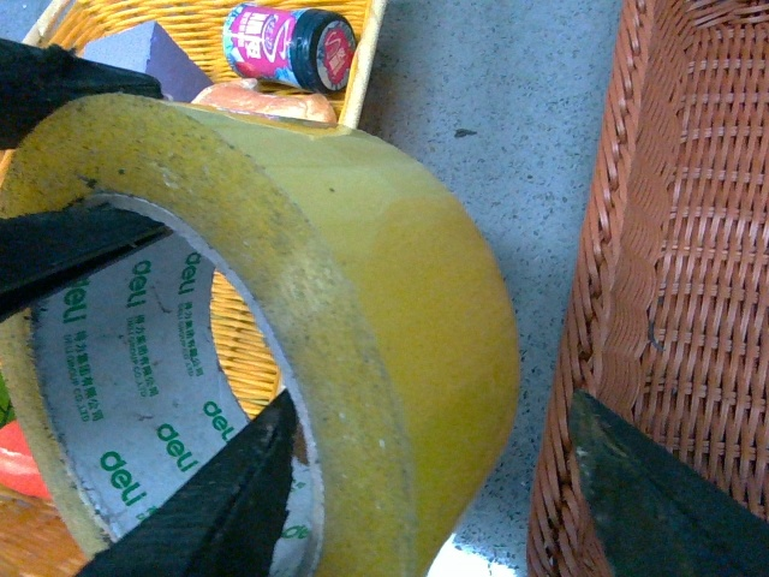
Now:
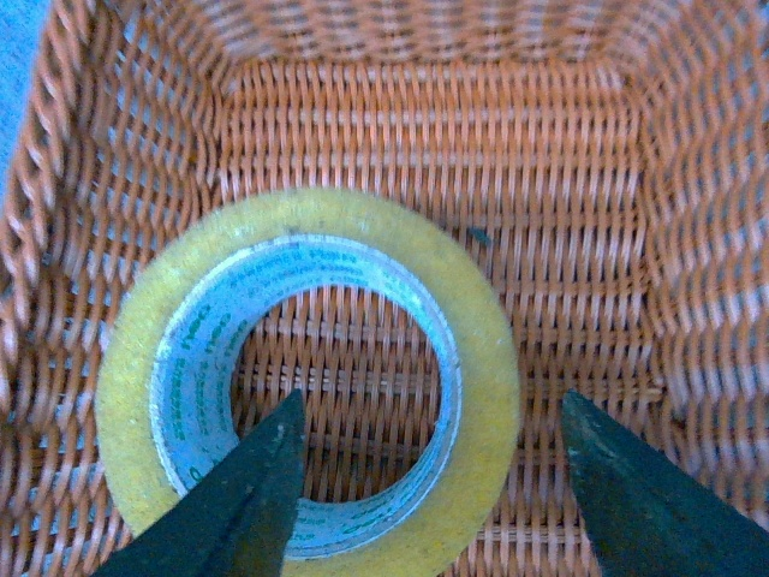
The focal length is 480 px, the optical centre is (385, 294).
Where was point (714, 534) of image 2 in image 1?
on the gripper
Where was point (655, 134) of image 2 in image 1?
out of view
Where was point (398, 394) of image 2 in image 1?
out of view
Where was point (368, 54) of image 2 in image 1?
out of view
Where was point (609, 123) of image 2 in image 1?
out of view
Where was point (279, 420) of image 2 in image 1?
on the gripper
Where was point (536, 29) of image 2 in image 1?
out of view
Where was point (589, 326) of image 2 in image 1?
out of view
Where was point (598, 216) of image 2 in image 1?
out of view
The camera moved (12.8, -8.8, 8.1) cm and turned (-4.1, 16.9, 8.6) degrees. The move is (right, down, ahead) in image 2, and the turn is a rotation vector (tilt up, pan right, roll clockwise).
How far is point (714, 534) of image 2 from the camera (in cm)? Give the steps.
Same point in image 1: it moves with the camera, so can't triangulate
Depth ≈ 6.3 cm
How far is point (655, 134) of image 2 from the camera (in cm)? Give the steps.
Same point in image 1: out of view, so can't triangulate
Depth ≈ 18.2 cm
